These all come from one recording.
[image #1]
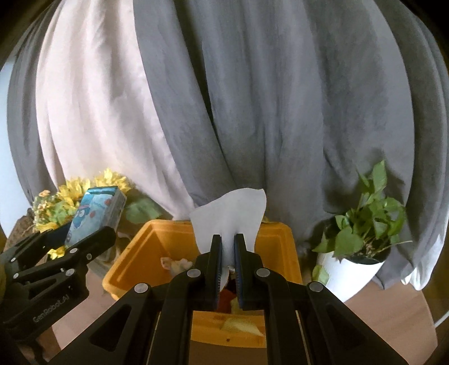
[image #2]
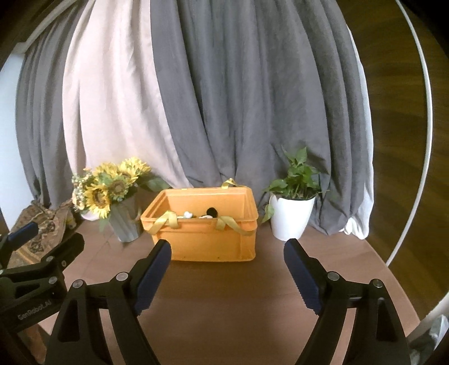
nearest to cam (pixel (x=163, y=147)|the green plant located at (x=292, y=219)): green plant located at (x=292, y=219)
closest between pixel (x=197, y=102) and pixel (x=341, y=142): pixel (x=341, y=142)
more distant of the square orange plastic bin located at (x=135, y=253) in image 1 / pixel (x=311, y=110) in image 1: square orange plastic bin located at (x=135, y=253) in image 1
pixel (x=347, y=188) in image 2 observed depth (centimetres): 42.4
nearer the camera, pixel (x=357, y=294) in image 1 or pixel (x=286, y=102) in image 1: pixel (x=286, y=102) in image 1
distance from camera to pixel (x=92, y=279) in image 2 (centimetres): 34.3
